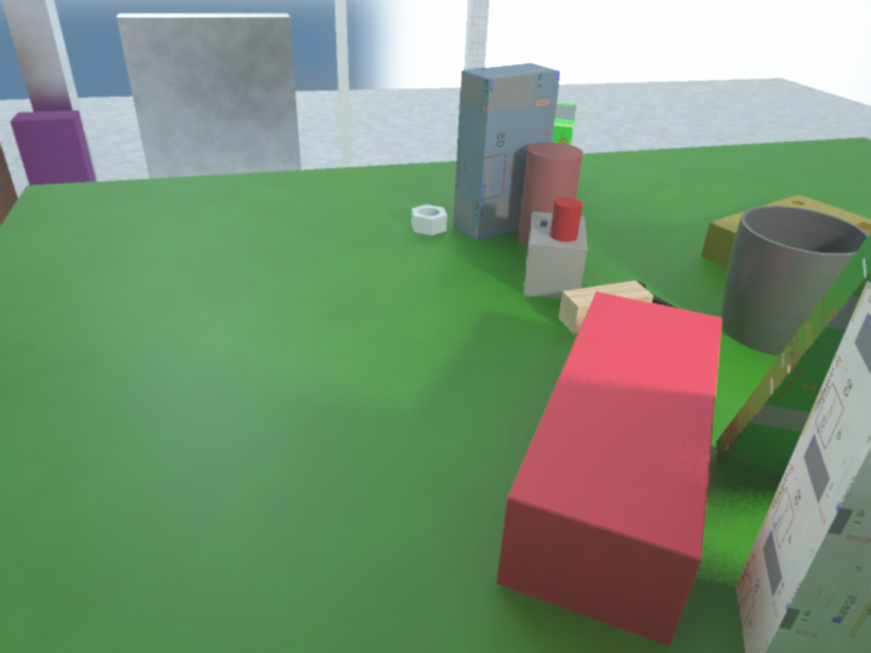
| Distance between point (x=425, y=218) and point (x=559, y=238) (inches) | 6 |
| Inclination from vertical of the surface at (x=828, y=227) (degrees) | 0 |
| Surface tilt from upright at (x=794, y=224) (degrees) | 1 |
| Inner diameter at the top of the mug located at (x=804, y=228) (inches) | 3 |
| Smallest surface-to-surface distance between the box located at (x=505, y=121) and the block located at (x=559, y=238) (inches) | 2 |
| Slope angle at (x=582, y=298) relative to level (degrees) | 0 |
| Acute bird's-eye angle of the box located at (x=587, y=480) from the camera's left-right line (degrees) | 68 |
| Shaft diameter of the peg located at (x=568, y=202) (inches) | 1 |
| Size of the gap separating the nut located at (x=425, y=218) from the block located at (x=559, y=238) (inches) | 4 |
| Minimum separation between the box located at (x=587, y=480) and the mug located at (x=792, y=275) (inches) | 3 |
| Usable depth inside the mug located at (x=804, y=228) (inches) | 3 |
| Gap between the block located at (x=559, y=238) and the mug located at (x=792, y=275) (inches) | 4 |
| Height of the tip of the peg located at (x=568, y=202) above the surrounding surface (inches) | 1 |
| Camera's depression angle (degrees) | 32 |
